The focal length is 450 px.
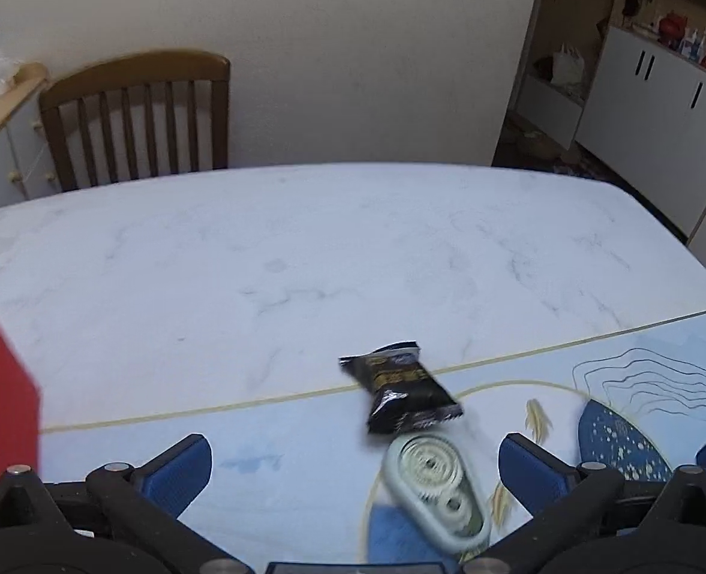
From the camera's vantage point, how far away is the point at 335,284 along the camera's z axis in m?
0.37

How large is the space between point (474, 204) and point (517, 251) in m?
0.09

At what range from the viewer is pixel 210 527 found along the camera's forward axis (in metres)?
0.21

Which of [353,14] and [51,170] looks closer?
[51,170]

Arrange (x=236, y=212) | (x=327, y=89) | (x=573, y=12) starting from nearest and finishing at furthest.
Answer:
(x=236, y=212), (x=327, y=89), (x=573, y=12)

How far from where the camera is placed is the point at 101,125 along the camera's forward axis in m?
0.90

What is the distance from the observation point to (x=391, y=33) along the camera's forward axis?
1031 millimetres

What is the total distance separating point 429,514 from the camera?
0.22 metres

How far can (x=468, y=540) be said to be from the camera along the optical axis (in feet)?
0.68

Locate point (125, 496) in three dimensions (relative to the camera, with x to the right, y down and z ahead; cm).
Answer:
(-4.7, 4.2, 7.7)

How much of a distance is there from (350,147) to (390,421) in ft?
3.59

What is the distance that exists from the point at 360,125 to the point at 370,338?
992mm

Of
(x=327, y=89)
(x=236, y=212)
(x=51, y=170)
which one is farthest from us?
(x=327, y=89)

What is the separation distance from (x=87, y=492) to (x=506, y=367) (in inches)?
11.76

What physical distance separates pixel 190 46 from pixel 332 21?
345 mm

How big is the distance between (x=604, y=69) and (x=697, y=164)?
0.79 metres

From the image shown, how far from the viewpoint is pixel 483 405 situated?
293mm

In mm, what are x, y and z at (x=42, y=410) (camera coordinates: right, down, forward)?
(-214, 79, 248)

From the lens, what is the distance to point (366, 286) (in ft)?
1.21

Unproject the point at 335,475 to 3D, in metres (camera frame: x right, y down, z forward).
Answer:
(-0.011, 0.110, 0.246)

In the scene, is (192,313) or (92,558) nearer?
(92,558)

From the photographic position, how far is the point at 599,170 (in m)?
2.27
